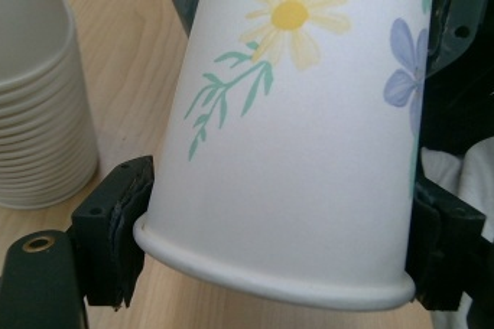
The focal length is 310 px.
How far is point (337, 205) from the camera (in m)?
0.061
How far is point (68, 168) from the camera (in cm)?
16.9
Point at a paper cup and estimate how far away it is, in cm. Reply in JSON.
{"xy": [276, 220], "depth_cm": 6.0}
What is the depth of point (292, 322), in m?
0.181
